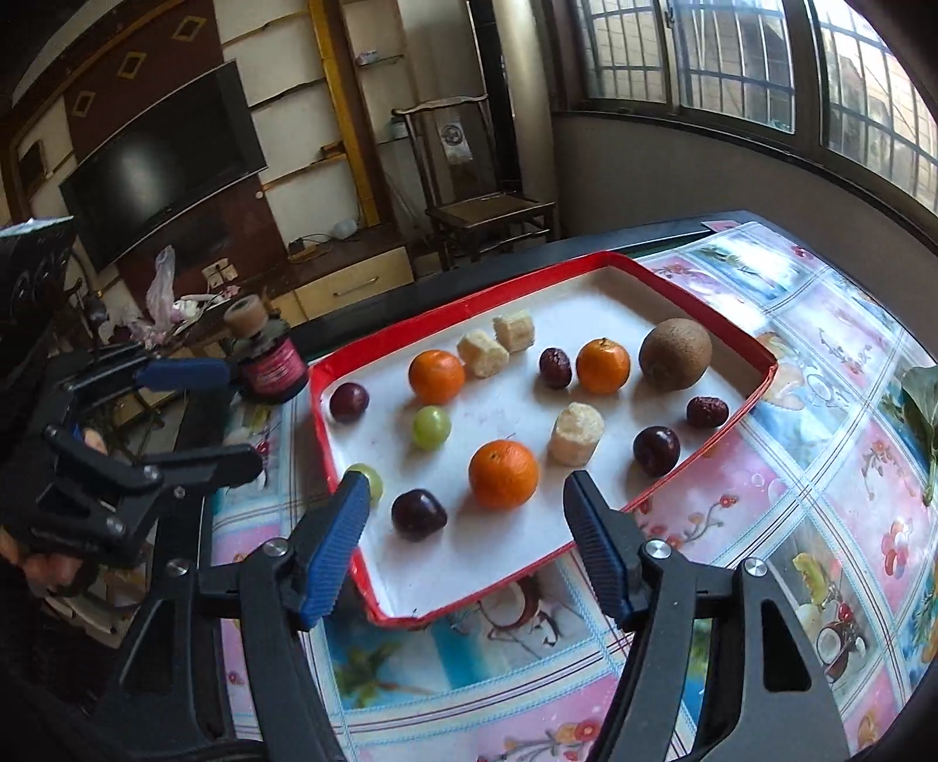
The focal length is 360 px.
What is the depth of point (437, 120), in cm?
125.9
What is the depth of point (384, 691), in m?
0.12
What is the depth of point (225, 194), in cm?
139.8
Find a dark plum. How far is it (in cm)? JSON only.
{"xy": [656, 448], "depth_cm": 17.2}
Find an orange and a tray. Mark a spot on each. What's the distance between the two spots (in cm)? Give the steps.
Orange: pixel (503, 469), depth ≈ 16.7 cm
Tray: pixel (601, 295), depth ≈ 31.1 cm
Difference across the image ≈ 16.5 cm
Depth difference = 31.1 − 16.7 = 14.4 cm
Straight-line distance = √(difference across the image² + depth difference²) = √(16.5² + 14.4²) = 21.9 cm
